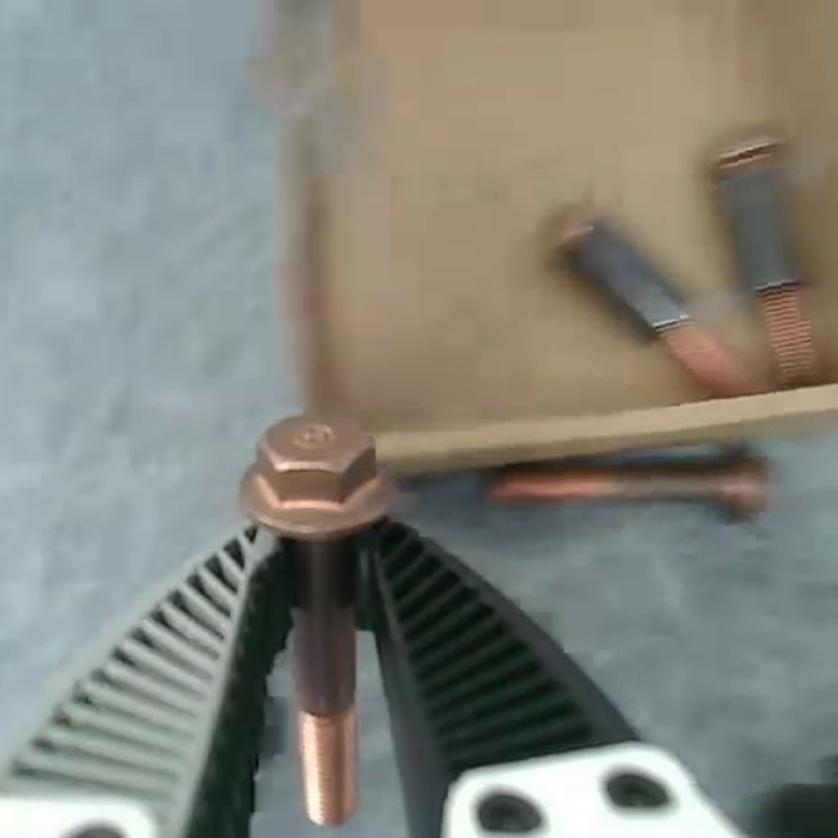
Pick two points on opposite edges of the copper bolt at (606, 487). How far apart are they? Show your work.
Actual size ≈ 7.8 cm
Endpoints: (492, 487), (768, 487)
Apparent size = 768 − 492 = 276 px
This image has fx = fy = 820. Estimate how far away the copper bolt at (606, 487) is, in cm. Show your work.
Distance from the camera = focal length × actual size ÷ apparent size = 820 × 7.8 ÷ 276 = 23.2 cm
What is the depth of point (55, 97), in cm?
25.9
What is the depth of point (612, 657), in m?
0.219
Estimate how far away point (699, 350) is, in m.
0.246
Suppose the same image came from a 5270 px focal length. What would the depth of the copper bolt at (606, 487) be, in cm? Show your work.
Distance from the camera = focal length × actual size ÷ apparent size = 5270 × 7.8 ÷ 276 = 148.9 cm
